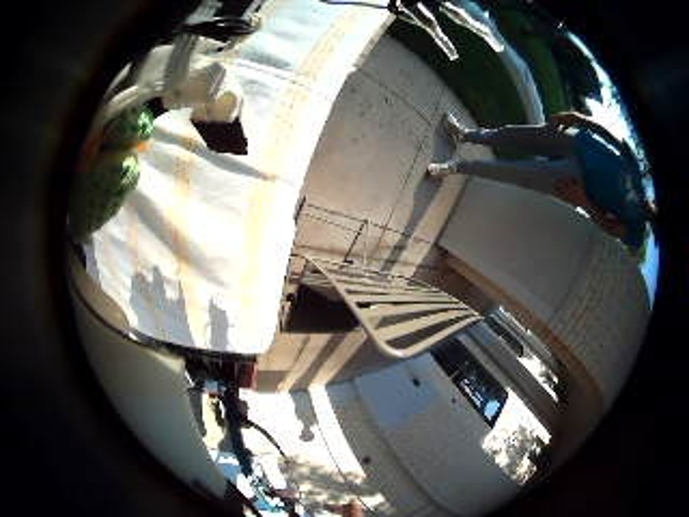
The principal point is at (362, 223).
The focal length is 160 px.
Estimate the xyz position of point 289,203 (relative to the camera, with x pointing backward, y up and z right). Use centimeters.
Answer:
(-11.5, 2.7, -5.3)

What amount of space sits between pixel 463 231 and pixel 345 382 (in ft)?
10.86

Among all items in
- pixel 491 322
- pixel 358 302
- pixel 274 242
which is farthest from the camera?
pixel 491 322

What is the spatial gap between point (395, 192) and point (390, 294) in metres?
0.80

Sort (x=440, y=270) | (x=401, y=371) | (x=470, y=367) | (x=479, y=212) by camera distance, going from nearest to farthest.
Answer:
1. (x=479, y=212)
2. (x=440, y=270)
3. (x=401, y=371)
4. (x=470, y=367)

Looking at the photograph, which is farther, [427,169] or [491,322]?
[491,322]

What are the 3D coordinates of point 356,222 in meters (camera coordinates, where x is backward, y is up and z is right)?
(-1.007, 0.099, -0.019)

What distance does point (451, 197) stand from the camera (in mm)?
1274

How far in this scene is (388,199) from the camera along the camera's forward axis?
1.02 meters

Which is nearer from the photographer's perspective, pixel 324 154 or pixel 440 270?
pixel 324 154

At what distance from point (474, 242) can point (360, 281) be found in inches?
50.89

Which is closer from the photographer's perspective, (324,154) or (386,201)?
(324,154)

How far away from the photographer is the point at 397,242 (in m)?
1.23

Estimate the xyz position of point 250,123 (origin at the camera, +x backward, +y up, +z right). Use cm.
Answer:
(-7.9, 7.6, -7.2)

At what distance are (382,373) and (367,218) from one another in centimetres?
359.0

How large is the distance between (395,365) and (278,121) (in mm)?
4229

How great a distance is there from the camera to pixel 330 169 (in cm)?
79.0

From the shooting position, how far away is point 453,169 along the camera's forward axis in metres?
0.90

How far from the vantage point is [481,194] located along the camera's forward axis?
1.17 m

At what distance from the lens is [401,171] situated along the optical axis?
38.07 inches

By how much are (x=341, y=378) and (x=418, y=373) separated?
6.718 feet

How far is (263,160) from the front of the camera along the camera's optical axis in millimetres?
94

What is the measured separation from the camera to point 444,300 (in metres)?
0.43
